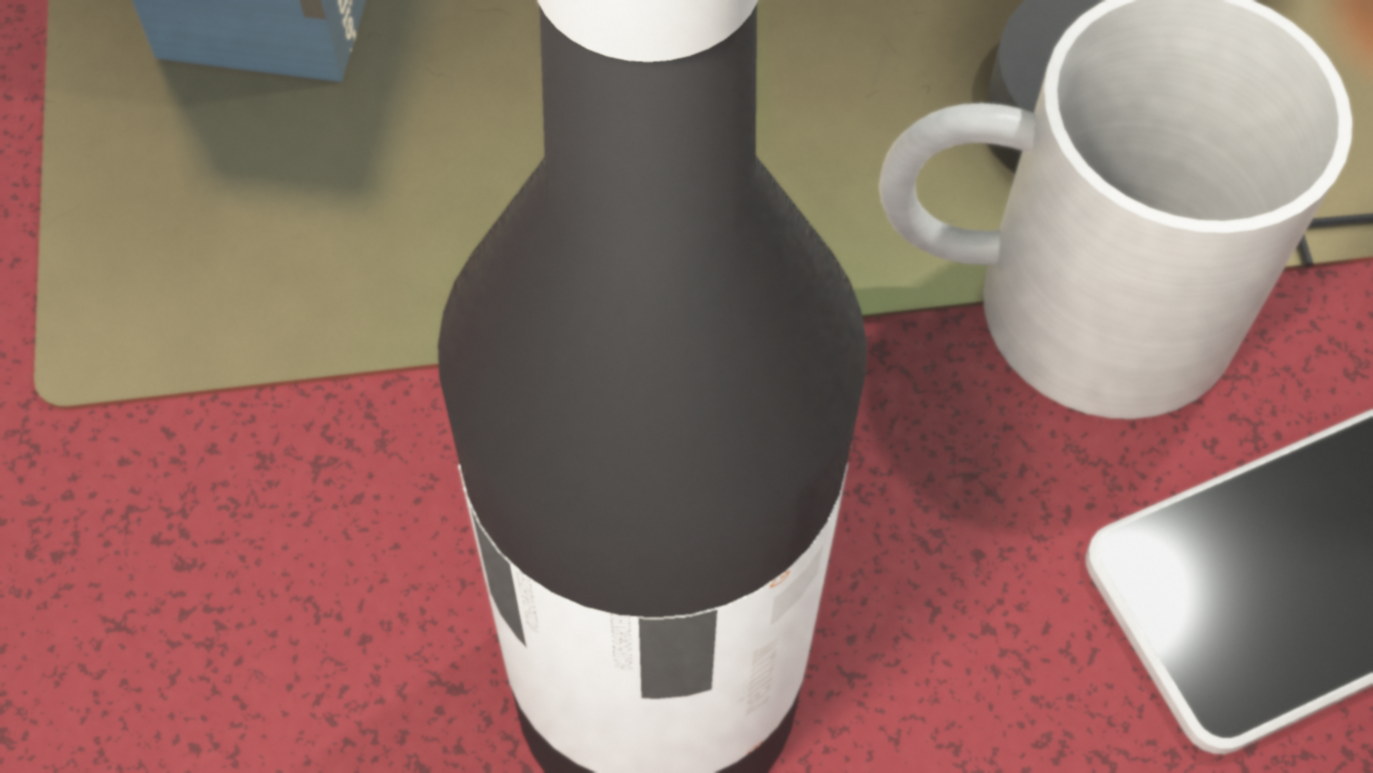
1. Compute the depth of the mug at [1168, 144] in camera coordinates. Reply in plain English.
In camera coordinates, the mug at [1168, 144] has a depth of 0.520m.
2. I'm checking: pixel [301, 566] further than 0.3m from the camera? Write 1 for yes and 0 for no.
1
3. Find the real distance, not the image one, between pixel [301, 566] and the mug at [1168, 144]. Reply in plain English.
The distance of pixel [301, 566] from the mug at [1168, 144] is about 0.275m.
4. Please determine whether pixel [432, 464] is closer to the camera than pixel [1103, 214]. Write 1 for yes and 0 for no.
0
